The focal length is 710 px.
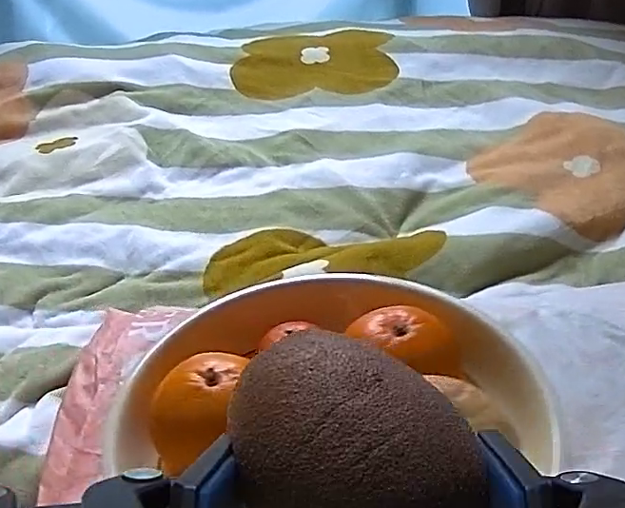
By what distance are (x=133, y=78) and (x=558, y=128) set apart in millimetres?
648

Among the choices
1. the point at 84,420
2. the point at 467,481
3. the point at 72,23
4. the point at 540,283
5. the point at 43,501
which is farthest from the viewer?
the point at 72,23

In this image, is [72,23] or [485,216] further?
[72,23]

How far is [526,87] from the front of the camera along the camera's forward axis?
104.1 centimetres

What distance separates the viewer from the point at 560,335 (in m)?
0.376

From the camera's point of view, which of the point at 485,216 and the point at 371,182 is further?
the point at 371,182

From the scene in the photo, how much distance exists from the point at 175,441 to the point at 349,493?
18.4 cm

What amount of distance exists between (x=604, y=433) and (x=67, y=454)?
0.261m

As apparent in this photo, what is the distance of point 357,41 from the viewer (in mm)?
1153

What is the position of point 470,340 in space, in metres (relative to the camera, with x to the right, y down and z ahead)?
(0.077, 0.042, 0.341)

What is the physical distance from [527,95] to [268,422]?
0.990 m

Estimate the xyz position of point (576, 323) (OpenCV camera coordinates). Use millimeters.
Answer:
(149, 39, 380)

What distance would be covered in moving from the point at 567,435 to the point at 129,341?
0.769 feet

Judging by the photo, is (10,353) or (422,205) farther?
(422,205)

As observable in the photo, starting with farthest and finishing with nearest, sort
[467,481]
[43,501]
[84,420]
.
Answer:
[84,420] → [43,501] → [467,481]

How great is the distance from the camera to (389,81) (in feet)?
3.444

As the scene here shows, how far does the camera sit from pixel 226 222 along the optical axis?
2.689 ft

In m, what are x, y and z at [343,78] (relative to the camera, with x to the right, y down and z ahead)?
(0.046, -0.268, 1.060)

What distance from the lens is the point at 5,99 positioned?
108.1 centimetres

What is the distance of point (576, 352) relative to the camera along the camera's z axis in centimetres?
36.4

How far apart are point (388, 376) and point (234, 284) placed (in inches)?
23.81

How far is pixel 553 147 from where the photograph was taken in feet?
2.948

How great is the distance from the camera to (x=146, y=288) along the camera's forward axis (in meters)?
0.738
